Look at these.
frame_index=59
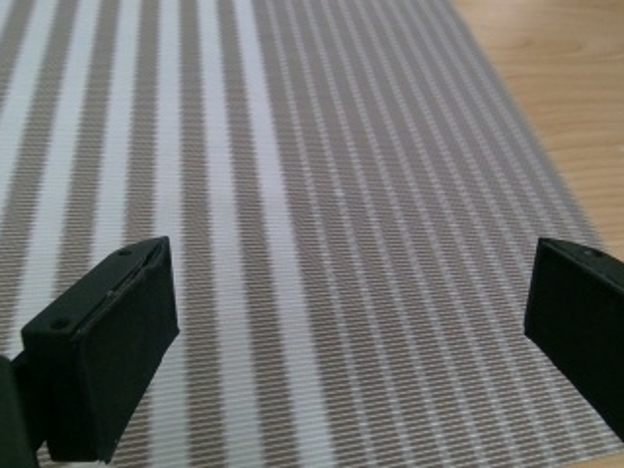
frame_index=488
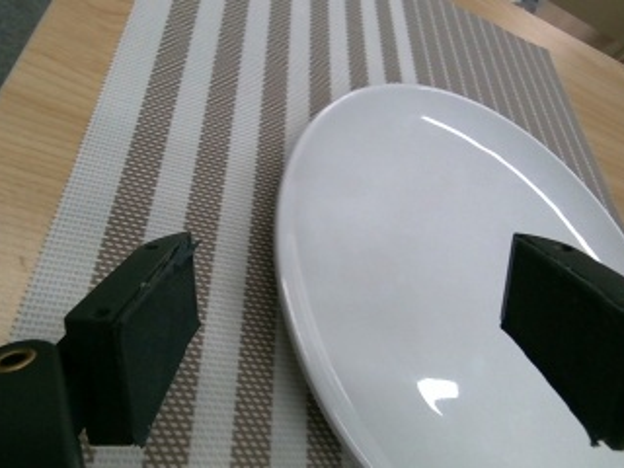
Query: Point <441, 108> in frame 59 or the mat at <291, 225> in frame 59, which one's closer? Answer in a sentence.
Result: The mat at <291, 225> in frame 59 is closest.
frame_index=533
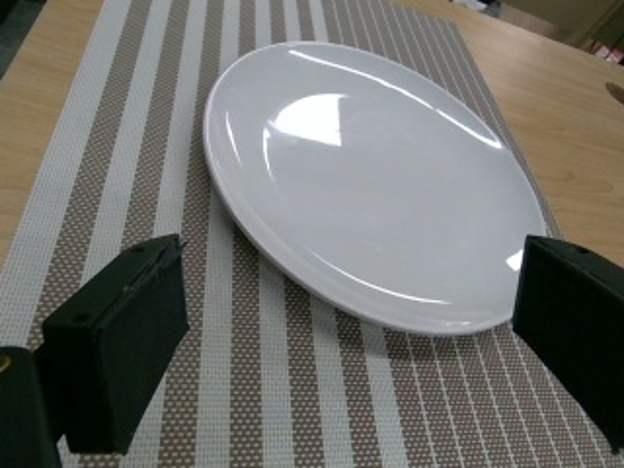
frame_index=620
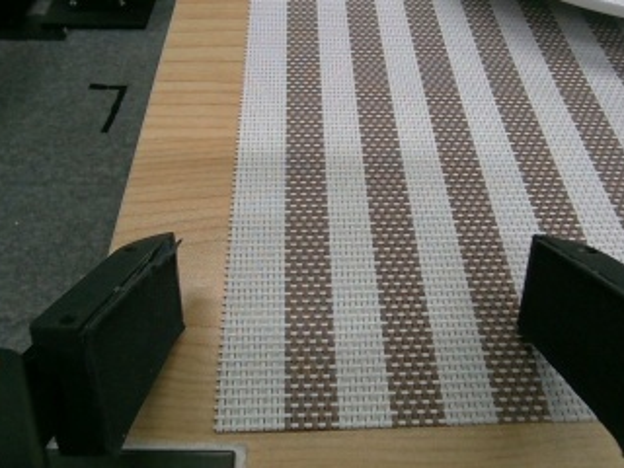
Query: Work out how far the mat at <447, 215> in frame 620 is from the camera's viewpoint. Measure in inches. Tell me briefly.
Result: Roughly 4.5 inches from the viewpoint.
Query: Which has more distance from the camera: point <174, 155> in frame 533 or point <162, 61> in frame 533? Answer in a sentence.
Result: That would be point <162, 61> in frame 533.
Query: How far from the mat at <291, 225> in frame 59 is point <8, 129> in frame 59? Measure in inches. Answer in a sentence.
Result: It's about 5.2 inches.
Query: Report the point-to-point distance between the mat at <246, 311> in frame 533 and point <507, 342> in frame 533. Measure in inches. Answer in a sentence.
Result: I get 5.2 inches.
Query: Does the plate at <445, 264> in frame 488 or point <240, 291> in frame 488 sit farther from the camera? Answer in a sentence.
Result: The farther one is the plate at <445, 264> in frame 488.
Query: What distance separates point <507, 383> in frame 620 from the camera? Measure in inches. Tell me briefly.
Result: 3.6 inches from the camera.
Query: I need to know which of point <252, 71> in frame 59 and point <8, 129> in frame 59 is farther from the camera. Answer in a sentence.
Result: The farther one is point <252, 71> in frame 59.
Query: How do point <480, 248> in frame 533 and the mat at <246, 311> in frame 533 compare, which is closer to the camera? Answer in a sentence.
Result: The closer one is the mat at <246, 311> in frame 533.
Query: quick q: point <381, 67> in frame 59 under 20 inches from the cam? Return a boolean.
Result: True
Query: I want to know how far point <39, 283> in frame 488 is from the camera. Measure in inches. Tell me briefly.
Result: 4.5 inches or so.
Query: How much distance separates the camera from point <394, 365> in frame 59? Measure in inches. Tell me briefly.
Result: About 6.1 inches from the camera.
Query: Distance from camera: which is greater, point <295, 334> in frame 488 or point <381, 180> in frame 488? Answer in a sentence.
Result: Point <381, 180> in frame 488 is further away.
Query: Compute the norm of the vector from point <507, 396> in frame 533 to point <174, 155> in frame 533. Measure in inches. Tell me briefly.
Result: About 7.6 inches.
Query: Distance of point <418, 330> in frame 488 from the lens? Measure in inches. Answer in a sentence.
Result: The depth is 6.3 inches.
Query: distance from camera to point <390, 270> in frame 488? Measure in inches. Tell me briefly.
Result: Somewhere near 6.6 inches.
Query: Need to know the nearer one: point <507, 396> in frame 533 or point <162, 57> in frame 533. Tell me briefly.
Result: Point <507, 396> in frame 533, by the look of it.
